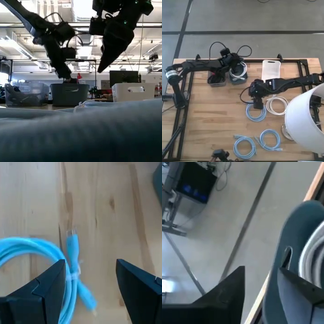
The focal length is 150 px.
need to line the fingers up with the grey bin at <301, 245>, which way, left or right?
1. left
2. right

2

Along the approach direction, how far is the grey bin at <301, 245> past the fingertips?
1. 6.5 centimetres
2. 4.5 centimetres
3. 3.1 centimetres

1

